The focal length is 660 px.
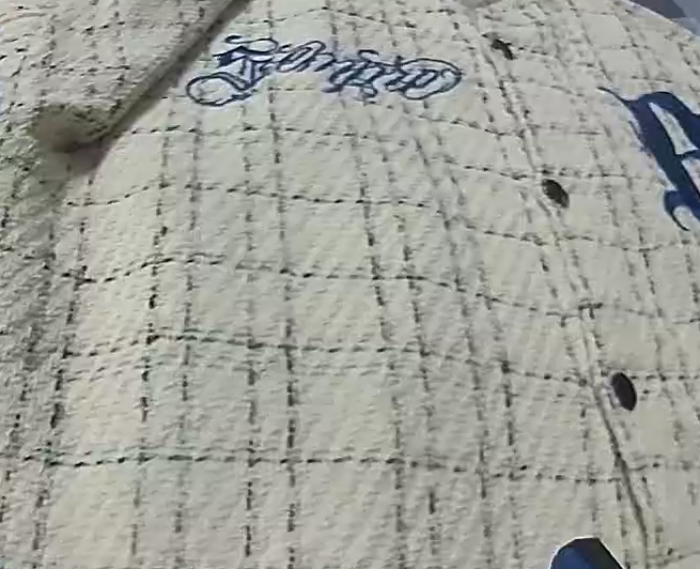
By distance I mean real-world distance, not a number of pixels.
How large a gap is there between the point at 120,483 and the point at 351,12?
28.9cm

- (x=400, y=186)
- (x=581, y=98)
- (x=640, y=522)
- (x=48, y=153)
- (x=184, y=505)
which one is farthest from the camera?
(x=581, y=98)

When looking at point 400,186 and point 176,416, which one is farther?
point 400,186

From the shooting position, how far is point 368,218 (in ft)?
0.866

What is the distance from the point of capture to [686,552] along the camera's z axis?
21.0 centimetres

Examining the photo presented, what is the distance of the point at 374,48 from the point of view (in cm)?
34.2

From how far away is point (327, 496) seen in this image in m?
0.193

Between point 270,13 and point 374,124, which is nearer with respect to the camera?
point 374,124

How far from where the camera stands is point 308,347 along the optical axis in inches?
8.81

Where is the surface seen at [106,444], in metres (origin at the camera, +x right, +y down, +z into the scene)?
(-0.077, 0.050, 0.193)

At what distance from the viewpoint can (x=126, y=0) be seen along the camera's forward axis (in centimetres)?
30.3

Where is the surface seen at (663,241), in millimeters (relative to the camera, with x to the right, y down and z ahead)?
(150, -23, 291)

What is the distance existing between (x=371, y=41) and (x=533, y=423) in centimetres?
22.3

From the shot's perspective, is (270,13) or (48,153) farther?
(270,13)

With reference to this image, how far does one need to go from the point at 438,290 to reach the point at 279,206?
70 mm

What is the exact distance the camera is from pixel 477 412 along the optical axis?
227mm

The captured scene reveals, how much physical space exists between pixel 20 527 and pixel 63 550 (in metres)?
0.016

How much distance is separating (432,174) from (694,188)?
0.153m

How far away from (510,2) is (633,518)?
1.096ft

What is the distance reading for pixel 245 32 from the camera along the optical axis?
0.343m

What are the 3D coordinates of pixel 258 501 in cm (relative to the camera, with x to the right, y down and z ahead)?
(-2.7, 6.5, 18.9)

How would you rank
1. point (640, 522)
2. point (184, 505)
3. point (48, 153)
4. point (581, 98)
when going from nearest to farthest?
point (184, 505), point (640, 522), point (48, 153), point (581, 98)

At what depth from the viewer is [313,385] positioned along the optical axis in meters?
0.215
